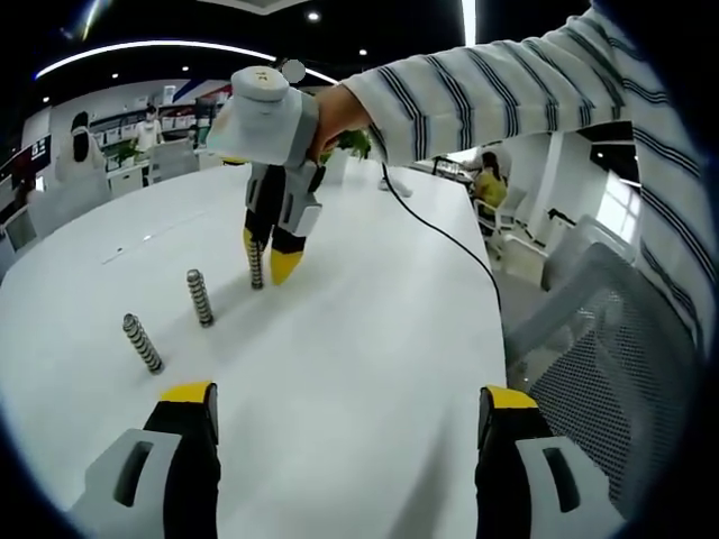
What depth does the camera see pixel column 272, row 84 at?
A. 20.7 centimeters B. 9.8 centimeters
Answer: B
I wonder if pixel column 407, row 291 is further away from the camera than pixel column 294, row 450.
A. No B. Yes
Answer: B
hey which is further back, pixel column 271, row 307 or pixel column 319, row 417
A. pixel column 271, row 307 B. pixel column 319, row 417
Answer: A
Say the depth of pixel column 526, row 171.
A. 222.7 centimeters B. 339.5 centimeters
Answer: B
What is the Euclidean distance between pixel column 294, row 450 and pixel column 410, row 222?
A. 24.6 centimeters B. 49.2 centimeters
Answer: B
